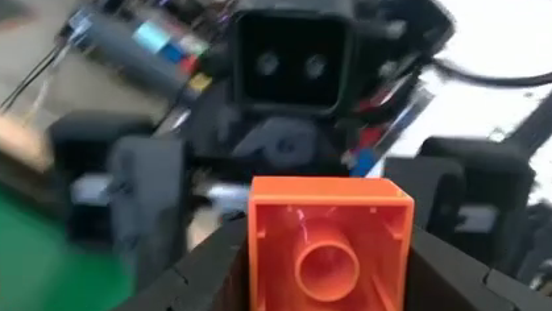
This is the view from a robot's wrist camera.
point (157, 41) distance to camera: 37.4 inches.
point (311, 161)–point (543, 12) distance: 161.4 inches.
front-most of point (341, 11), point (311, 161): Point (341, 11).
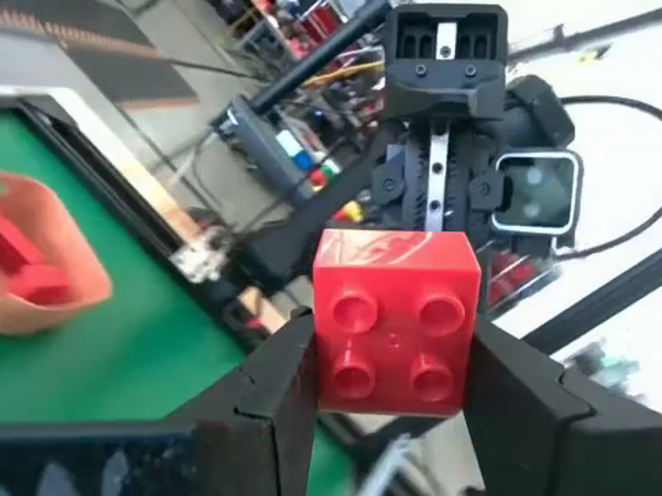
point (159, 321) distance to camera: 24.0 inches.
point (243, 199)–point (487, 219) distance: 126.5 inches.
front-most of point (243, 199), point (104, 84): Point (104, 84).
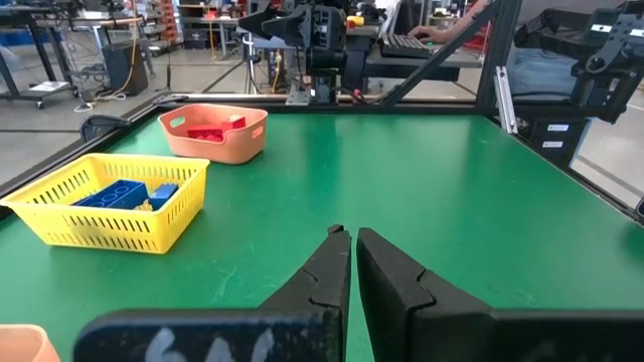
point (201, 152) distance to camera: 19.8 inches.
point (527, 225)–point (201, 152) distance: 18.0 inches.
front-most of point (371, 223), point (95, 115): Point (371, 223).
